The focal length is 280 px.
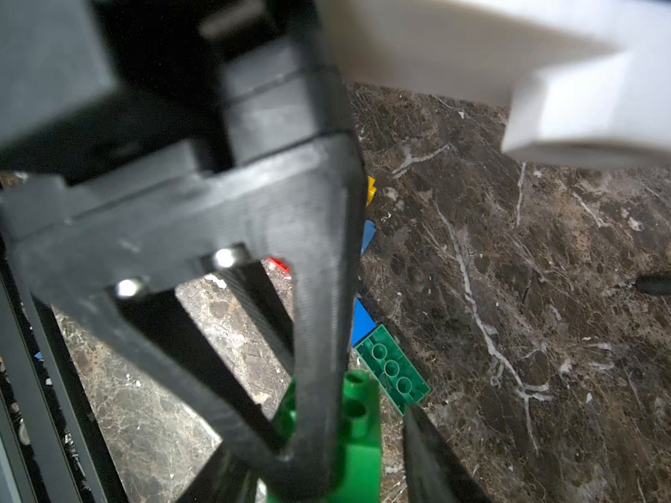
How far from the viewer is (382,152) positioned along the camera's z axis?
30.7 centimetres

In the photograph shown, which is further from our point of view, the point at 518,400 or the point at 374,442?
the point at 518,400

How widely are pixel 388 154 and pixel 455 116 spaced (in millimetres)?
90

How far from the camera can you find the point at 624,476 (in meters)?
0.252

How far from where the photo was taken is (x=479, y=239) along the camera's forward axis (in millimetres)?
292

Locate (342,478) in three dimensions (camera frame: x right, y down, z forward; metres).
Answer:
(0.002, 0.055, 0.072)

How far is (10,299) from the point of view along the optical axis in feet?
0.822

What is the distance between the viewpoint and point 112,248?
0.147 ft

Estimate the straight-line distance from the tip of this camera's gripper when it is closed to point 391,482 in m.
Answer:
0.203

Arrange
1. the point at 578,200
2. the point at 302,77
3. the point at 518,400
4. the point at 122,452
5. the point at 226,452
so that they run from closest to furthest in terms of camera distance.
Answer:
1. the point at 302,77
2. the point at 226,452
3. the point at 122,452
4. the point at 518,400
5. the point at 578,200

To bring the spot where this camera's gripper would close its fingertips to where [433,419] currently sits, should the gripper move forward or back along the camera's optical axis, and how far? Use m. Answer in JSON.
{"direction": "forward", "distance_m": 0.158}

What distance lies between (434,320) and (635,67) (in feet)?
0.798

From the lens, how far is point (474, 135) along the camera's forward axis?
1.046ft

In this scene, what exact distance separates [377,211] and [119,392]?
0.284m

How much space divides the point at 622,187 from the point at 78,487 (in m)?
0.587

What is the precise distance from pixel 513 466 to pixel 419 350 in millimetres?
120

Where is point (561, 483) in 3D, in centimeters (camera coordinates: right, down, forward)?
(19.8, 18.9, 24.8)

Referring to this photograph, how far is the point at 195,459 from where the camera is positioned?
0.232 m

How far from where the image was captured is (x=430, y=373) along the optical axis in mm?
261

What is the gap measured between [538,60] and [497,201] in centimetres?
27.7

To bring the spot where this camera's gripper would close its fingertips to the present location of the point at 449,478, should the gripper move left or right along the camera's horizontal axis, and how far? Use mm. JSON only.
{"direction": "right", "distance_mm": 28}

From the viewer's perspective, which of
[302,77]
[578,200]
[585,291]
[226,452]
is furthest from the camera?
[578,200]

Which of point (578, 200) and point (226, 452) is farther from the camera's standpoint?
point (578, 200)

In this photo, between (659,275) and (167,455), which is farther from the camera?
(659,275)

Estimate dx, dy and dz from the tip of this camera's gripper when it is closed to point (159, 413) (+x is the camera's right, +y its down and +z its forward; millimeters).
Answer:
(-151, 79, 144)

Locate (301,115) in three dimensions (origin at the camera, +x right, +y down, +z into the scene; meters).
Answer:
(-0.005, -0.019, 0.043)

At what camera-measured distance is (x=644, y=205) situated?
313mm
